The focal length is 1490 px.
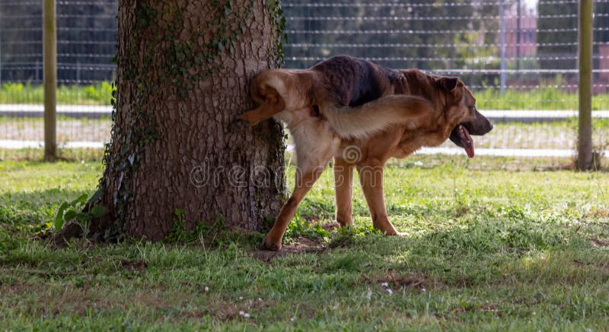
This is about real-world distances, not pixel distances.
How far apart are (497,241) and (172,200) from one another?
2192mm

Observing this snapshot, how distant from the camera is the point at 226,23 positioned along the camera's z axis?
392 inches

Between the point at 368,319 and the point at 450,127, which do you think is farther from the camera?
the point at 450,127

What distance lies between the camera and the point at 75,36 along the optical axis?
23.3 metres

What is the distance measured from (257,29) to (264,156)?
0.88 meters

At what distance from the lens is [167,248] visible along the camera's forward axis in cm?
957

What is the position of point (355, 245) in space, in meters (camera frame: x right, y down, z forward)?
(0.35, 0.53, 10.03)

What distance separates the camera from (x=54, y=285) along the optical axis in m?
8.05

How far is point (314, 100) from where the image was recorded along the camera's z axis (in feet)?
32.9

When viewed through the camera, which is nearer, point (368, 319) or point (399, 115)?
point (368, 319)

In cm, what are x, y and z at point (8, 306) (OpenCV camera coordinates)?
(-145, 69, 733)

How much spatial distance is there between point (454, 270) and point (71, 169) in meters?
10.7

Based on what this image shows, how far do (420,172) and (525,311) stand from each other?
1099cm

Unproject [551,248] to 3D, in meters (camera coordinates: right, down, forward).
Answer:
(1.60, 0.54, 9.66)

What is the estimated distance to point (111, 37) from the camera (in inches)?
951

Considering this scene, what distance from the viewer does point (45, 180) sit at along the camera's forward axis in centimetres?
1666

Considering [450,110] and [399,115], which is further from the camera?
[450,110]

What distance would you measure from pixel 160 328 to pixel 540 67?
1606 cm

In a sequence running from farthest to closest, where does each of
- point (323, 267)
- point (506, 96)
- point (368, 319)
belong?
point (506, 96)
point (323, 267)
point (368, 319)

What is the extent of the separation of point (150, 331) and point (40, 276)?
2.34 metres

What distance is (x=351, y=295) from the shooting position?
7.69 metres

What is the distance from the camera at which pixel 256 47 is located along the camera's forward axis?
10.3 metres

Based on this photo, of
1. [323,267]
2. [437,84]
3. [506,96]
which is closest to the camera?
[323,267]
